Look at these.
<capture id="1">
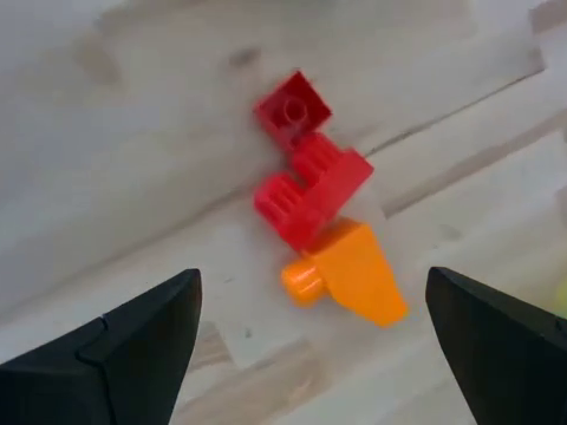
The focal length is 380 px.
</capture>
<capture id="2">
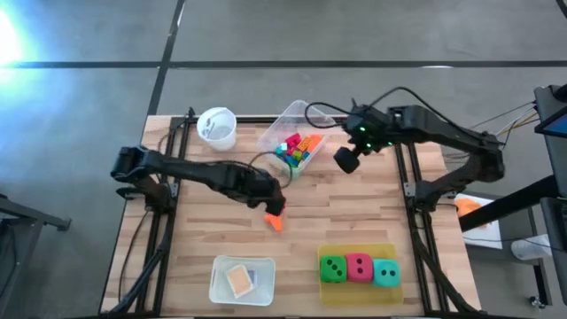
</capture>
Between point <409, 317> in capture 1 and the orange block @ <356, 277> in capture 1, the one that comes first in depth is the orange block @ <356, 277> in capture 1.
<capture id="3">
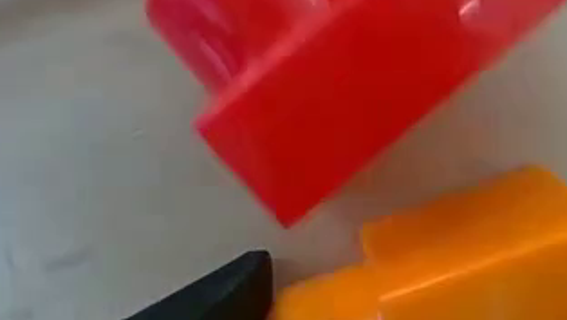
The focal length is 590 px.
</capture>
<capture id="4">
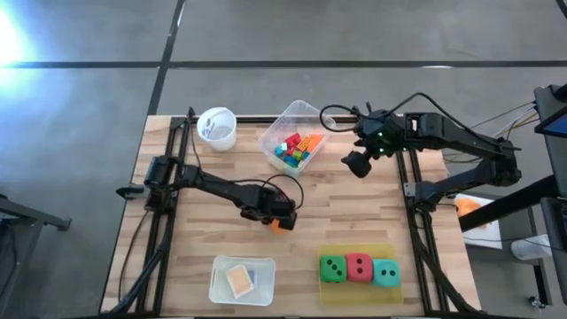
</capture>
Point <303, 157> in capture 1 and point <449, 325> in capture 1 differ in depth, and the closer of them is point <449, 325> in capture 1.
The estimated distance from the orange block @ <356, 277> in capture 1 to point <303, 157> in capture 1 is 7.5 centimeters.
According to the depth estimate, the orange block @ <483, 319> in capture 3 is 8.2 centimeters from the camera.
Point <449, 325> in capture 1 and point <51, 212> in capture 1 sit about 20.1 centimeters from each other.
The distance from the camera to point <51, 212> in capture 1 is 20.4 centimeters.
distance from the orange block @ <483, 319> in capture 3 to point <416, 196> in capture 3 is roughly 3.4 centimeters
